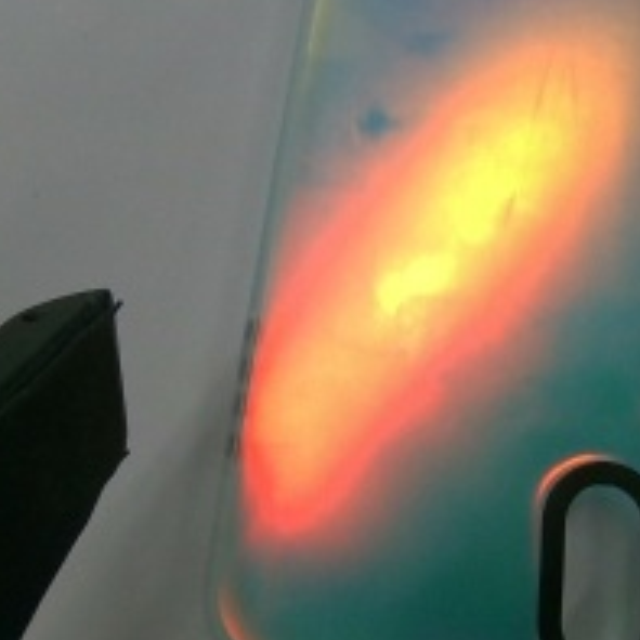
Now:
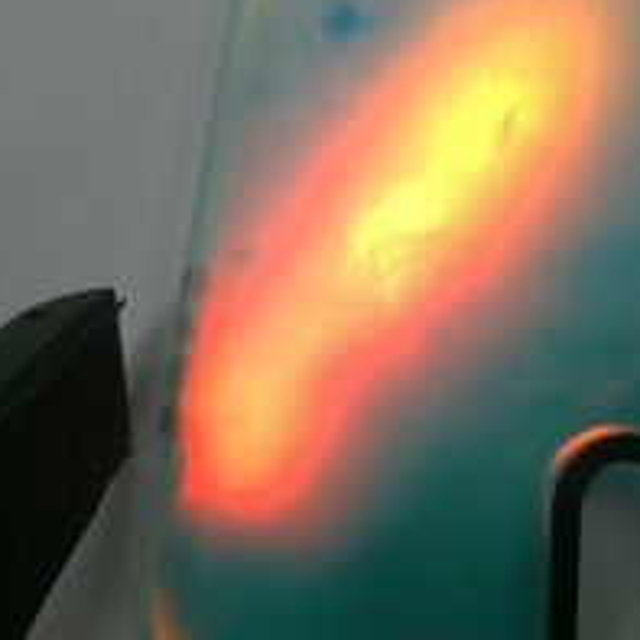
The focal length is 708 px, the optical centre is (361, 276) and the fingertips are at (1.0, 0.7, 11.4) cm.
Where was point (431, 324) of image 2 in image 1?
[446, 371]
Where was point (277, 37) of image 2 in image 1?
[322, 136]
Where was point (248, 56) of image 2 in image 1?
[299, 151]
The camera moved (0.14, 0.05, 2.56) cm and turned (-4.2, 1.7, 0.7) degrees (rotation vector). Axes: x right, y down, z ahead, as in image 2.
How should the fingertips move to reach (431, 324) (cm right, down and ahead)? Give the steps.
Match in image 1: (446, 371)
Lens distortion: small
Without the rotation = (446, 371) rotated by (4.2, -1.7, -0.7) degrees = (425, 317)
Shift in y = 317 - 324 = -7 px, too small to triangulate
Depth ≈ 10.5 cm
Right of the camera = (x - centre x) · depth / focal length = (431 - 361) · 10.5 / 708 = 1.0 cm
Down from the camera = (y - centre y) · depth / focal length = (324 - 276) · 10.5 / 708 = 0.7 cm
Offset = (right, down, depth) - fingertips = (1.0, 0.7, 10.5) - (1.0, 0.7, 11.4) = (0.0, 0.0, -0.9) cm
Between the fingers? yes
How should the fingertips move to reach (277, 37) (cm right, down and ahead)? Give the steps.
Match in image 1: (322, 136)
Lens distortion: small
Without the rotation = (322, 136) rotated by (4.2, -1.7, -0.7) degrees = (298, 81)
Shift in y = 81 - 37 = 44 px
Pixels from centre = 81 - 276 = -195 px
Depth = (focal length · move down - pixels from centre · move ahead) / shift = (708 · 0.05 - (-195) · 2.56) / 44 = (35.4 - (-499.2)) / 44 = 534.6 / 44 = 12.2 cm
Right of the camera = (x - centre x) · depth / focal length = (277 - 361) · 12.2 / 708 = -1.4 cm
Down from the camera = (y - centre y) · depth / focal length = (37 - 276) · 12.2 / 708 = -4.1 cm
Offset = (right, down, depth) - fingertips = (-1.4, -4.1, 12.2) - (1.0, 0.7, 11.4) = (-2.4, -4.8, 0.8) cm
Between the fingers? no
